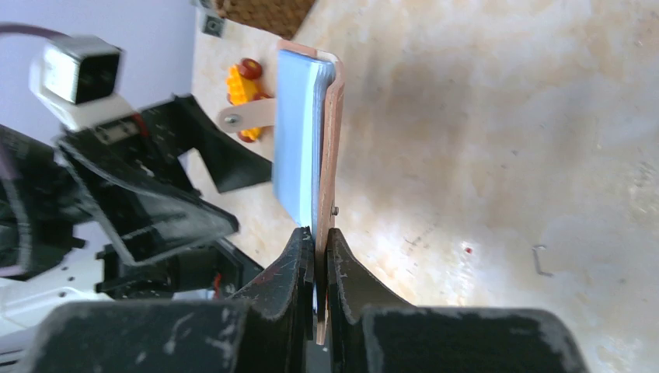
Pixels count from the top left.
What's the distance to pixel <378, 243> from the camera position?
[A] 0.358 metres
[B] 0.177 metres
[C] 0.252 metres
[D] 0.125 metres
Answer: C
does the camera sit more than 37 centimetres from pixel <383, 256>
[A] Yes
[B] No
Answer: B
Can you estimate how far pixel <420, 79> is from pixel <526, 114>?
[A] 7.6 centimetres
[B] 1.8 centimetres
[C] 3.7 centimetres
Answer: A
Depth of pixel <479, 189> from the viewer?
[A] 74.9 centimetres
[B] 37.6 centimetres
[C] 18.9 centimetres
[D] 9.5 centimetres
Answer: C
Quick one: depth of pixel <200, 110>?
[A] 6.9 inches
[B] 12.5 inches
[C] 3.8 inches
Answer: B
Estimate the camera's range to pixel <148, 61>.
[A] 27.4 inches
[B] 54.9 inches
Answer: A
